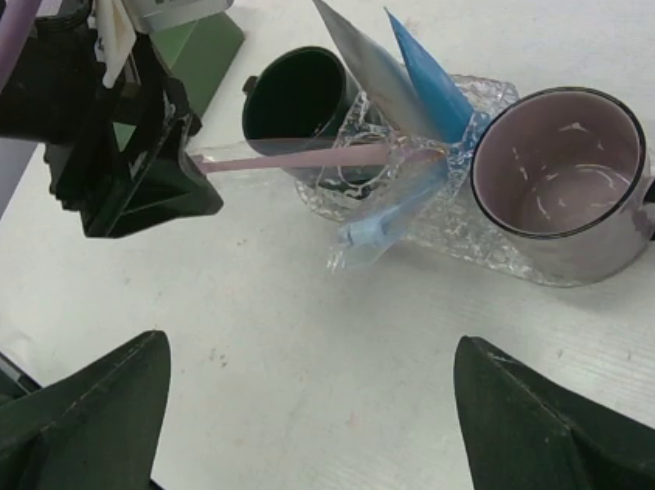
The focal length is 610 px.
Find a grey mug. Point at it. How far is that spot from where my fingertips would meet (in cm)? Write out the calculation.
Where the fingertips would meet: at (309, 349), depth ≈ 14.9 cm
Grey mug: at (564, 182), depth ≈ 39.1 cm
Ahead = object depth - fingertip depth = 39.1 - 14.9 = 24.2 cm
Right of the fingertips ≈ 15.9 cm
Down from the fingertips ≈ -7.7 cm
Straight-line distance = sqrt(ahead^2 + right^2 + down^2) = sqrt(24.2^2 + 15.9^2 + (-7.7)^2) = 30.0 cm
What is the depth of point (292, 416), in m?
0.461
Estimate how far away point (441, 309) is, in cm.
42.4
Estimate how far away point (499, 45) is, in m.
0.466
